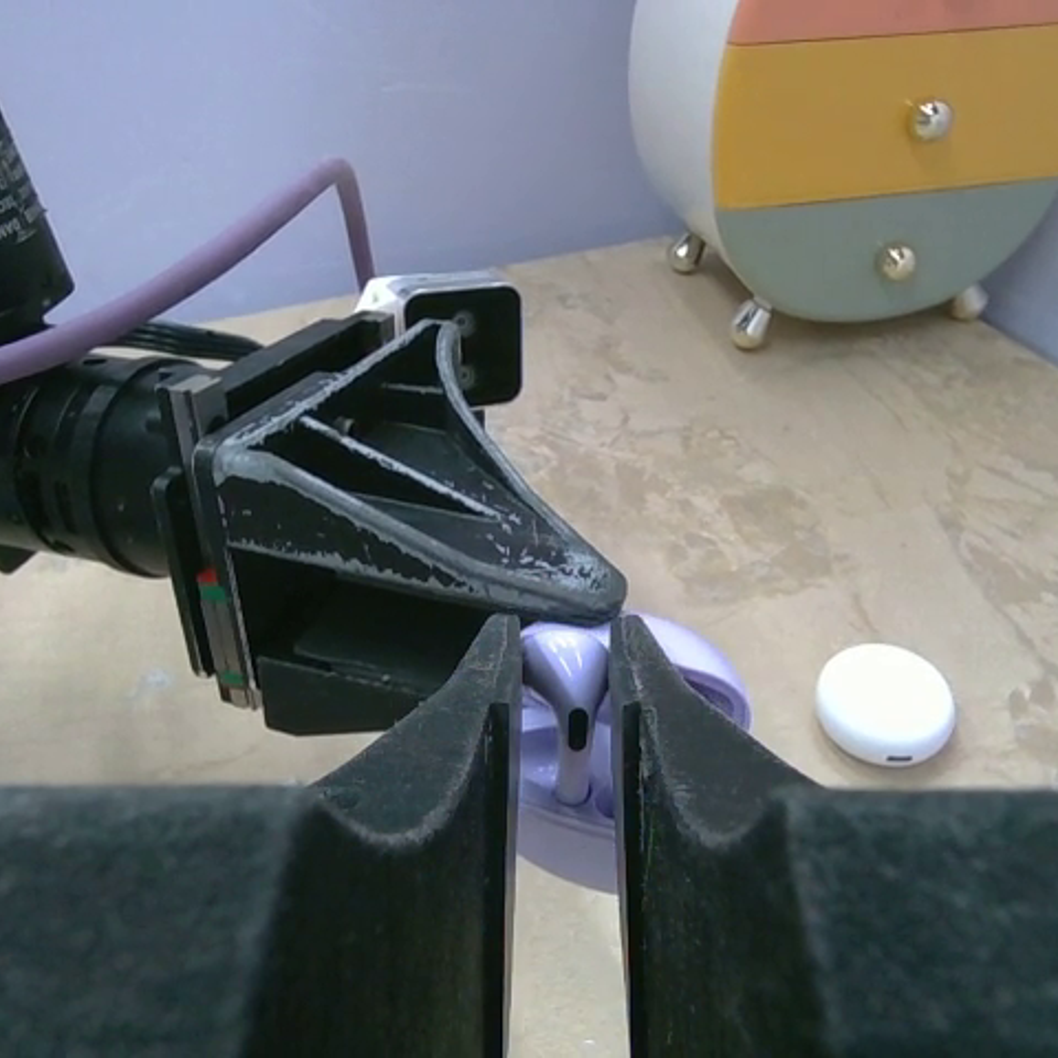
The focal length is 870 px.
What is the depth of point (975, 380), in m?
0.515
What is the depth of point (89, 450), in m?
0.205
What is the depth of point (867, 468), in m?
0.449
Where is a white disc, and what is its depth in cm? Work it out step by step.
Position in the image: (884, 706)
Edge pixels: (816, 705), (953, 705)
Span in the image = 953 - 816 = 137 px
Actual span ≈ 4.7 cm
Depth = focal length × actual span / span in the image = 870 × 4.7 / 137 = 29.8 cm
